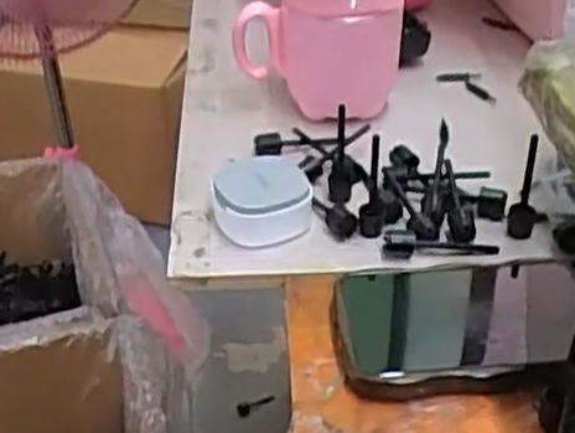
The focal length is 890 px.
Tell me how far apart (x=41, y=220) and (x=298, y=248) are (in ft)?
2.149

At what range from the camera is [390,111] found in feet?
2.047

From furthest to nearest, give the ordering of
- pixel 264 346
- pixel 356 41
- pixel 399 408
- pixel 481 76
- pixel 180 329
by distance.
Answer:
pixel 264 346
pixel 180 329
pixel 481 76
pixel 356 41
pixel 399 408

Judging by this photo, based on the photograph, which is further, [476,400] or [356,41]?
[356,41]

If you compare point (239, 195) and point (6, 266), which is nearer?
point (239, 195)

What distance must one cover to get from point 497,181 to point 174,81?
98.0 centimetres

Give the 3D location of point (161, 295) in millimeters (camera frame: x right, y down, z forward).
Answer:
(-156, 98, 1103)

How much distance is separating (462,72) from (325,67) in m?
0.133

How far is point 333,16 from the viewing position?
21.37 inches

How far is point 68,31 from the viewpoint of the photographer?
1354mm

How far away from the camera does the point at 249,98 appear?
24.42 inches

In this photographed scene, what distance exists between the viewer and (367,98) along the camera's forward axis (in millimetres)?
593

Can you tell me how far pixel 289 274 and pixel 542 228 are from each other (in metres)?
0.150

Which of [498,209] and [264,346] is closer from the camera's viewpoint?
[498,209]

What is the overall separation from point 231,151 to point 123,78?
98.7cm

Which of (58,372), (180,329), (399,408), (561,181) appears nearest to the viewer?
(399,408)

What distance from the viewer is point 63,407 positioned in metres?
0.856

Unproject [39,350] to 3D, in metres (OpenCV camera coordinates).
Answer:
(-0.227, 0.123, 0.812)

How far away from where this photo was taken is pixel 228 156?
571mm

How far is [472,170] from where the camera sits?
0.537 m

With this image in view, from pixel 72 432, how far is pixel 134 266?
277 millimetres

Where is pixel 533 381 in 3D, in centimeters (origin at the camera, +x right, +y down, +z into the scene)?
(10.9, 7.3, 40.2)

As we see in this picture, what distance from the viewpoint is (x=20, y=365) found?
820 millimetres
